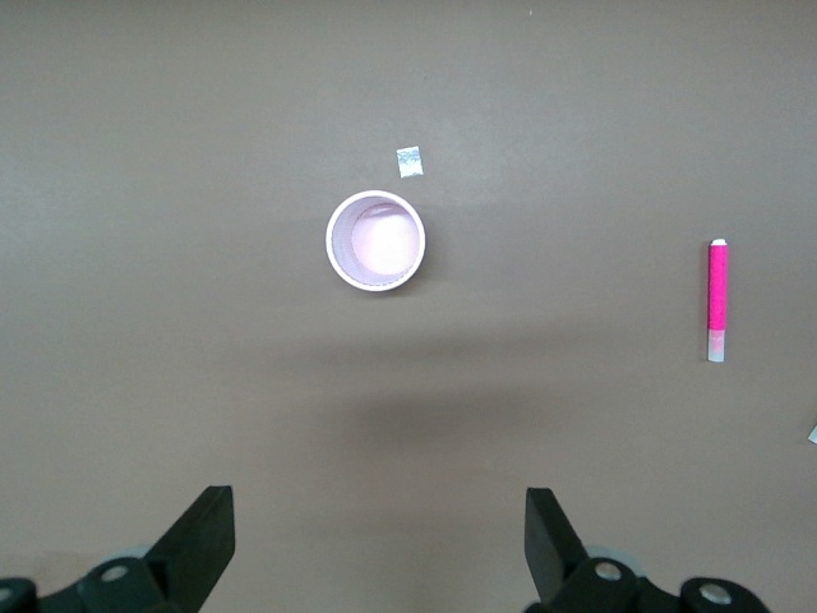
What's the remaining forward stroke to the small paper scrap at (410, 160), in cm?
Approx. 37.9 cm.

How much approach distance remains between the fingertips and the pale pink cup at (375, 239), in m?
Approx. 0.380 m.

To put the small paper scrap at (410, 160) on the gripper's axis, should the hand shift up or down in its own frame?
Up.

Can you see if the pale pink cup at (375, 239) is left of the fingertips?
Yes.

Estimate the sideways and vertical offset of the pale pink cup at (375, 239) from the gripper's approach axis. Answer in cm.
Left 3.0 cm; up 10.7 cm.

